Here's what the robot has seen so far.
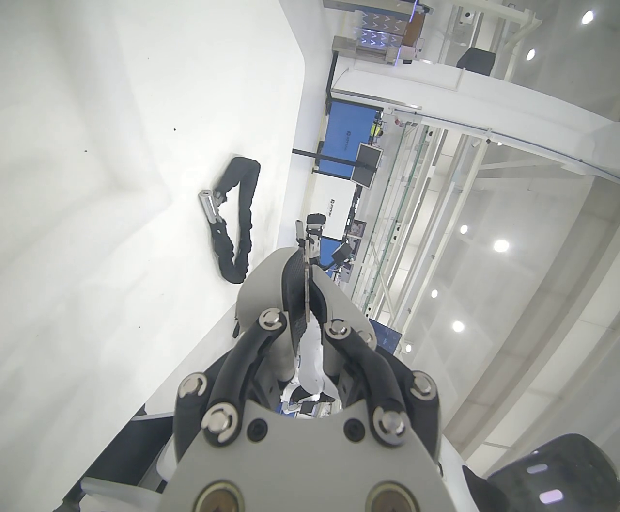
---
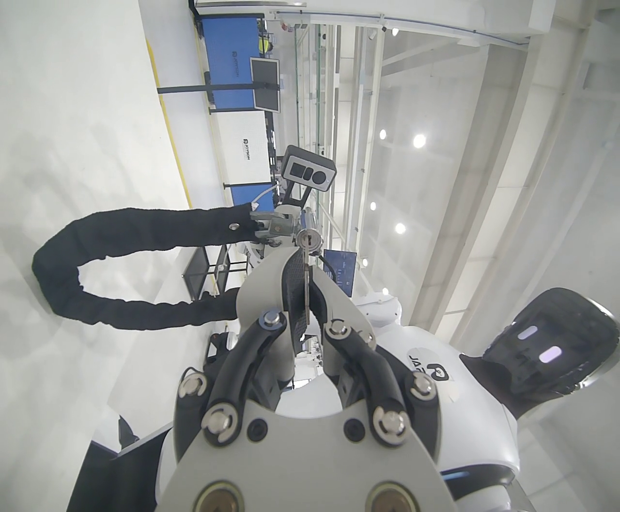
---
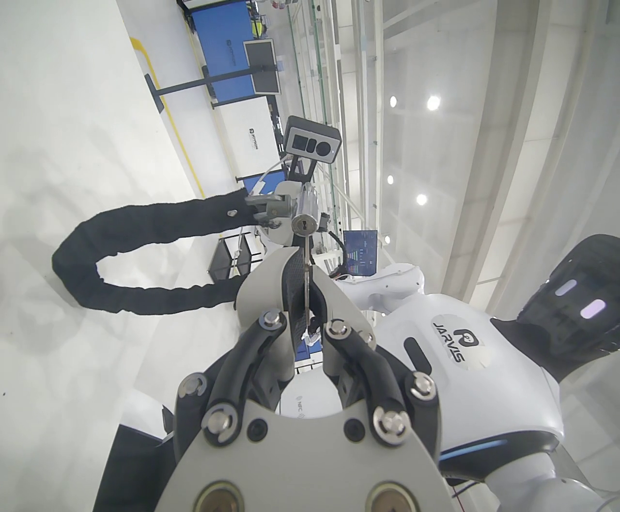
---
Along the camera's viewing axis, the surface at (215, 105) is 11.1 feet out.
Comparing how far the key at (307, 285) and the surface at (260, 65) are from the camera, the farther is the surface at (260, 65).
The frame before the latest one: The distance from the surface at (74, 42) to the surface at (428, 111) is 15.1 feet.
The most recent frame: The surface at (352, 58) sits 13.0 feet from the camera.
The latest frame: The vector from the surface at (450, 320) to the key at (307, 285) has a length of 1.2 feet.
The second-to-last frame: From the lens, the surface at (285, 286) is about 0.3 feet away.
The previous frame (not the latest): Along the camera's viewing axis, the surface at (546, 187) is 9.3 feet out.
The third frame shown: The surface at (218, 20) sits 9.3 feet from the camera.
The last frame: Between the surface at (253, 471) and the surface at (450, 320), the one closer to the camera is the surface at (253, 471).
